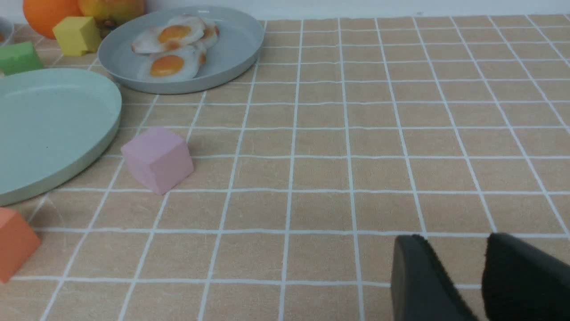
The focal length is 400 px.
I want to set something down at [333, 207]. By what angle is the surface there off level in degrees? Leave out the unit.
0
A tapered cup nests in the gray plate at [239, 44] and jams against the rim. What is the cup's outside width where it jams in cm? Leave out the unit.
17.7
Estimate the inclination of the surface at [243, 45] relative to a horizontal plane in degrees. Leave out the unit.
8
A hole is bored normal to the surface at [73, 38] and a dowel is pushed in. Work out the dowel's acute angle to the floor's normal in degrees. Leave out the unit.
89
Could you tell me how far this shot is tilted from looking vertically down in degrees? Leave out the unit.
48
